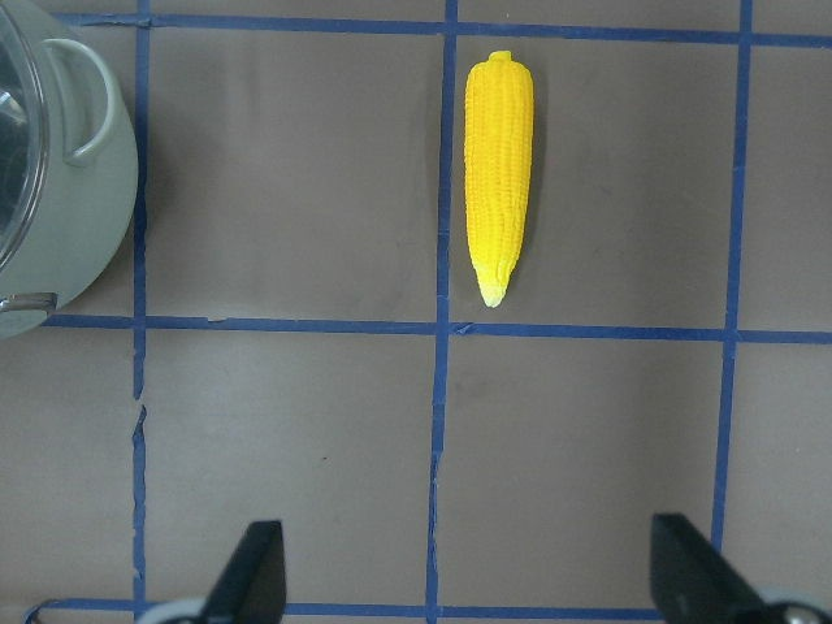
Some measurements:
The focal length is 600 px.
To bring the lid to the corn, is the motion to the right or to the left in the image?
right
Is the straight-line distance from the robot's fingertips to the pot @ (68, 142) more than 15 cm? True or false?
true
Determine whether a 50 cm forward translation of the gripper moves the fingertips beyond the point level with the corn. True or false?
true
Can you tell me whether moving the gripper 10 cm forward would bring its fingertips beyond the lid? True or false?
false
